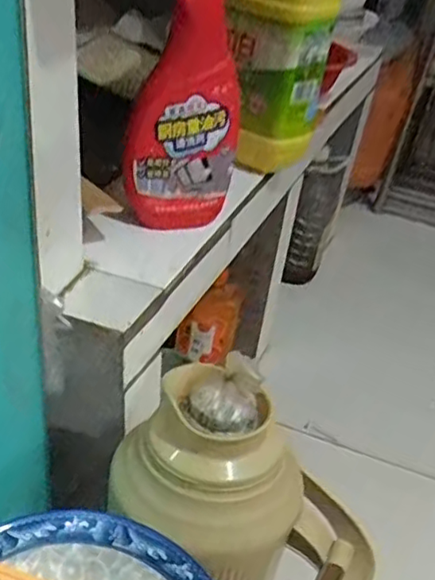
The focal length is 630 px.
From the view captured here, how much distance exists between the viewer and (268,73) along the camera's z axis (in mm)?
690

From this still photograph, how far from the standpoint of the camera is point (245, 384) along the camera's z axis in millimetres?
429

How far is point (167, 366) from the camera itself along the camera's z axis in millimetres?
956

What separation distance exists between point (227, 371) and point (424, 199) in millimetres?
1205

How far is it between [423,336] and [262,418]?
0.970 meters

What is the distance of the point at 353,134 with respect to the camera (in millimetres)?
1204

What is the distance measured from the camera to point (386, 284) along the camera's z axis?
134.6 centimetres

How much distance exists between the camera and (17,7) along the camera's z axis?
13.99 inches

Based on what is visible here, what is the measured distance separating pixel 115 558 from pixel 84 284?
0.902ft

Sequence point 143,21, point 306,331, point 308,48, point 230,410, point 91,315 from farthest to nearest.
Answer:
point 306,331 → point 143,21 → point 308,48 → point 91,315 → point 230,410

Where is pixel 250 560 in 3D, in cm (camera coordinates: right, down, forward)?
(2.6, 19.8, 44.5)

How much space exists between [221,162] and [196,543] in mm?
346

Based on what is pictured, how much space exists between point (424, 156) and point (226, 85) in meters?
1.233

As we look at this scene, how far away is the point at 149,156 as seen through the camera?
0.590 metres

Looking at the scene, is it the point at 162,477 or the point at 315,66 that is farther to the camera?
the point at 315,66

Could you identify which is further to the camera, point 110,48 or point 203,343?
point 203,343

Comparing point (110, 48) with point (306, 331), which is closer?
point (110, 48)

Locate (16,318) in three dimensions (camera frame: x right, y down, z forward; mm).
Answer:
(-141, 19, 439)

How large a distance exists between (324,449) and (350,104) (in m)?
0.529

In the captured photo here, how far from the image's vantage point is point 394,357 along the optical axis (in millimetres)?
1372

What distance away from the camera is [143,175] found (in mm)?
598

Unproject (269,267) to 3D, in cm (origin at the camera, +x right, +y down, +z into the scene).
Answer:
(7.6, -2.9, 100.2)

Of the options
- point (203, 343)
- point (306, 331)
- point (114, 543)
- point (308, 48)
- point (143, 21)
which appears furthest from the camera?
point (306, 331)
